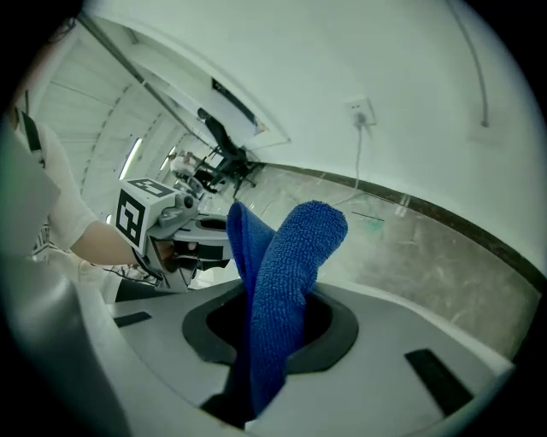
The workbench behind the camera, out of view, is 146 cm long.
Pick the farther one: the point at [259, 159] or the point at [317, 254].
The point at [259, 159].
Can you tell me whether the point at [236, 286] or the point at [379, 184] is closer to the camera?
The point at [236, 286].
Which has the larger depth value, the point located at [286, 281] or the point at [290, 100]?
The point at [290, 100].
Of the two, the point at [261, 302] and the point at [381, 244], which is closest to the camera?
The point at [261, 302].
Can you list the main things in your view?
Cloth, gripper, marker cube, office chair, wall outlet, floor
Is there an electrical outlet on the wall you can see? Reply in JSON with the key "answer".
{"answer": "yes"}
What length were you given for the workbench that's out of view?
146 cm
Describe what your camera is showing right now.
A fisheye view shows a folded piece of fabric held upright in front of the camera, with a person's arm beside a device carrying a black-and-white marker cube, and a chair and a pale wall behind.
